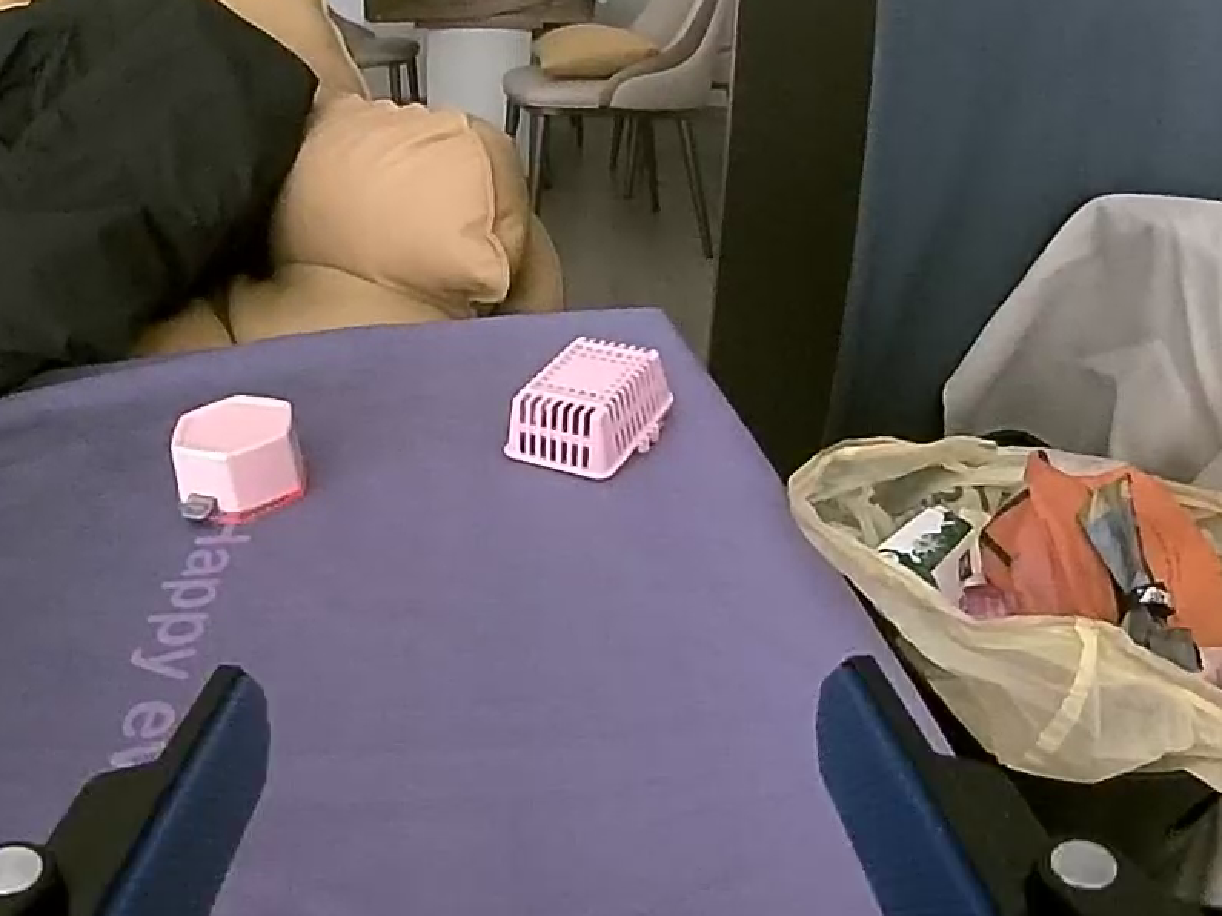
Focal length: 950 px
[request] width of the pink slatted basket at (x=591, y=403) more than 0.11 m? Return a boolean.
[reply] False
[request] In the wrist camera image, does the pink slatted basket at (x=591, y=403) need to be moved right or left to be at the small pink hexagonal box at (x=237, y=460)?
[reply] left
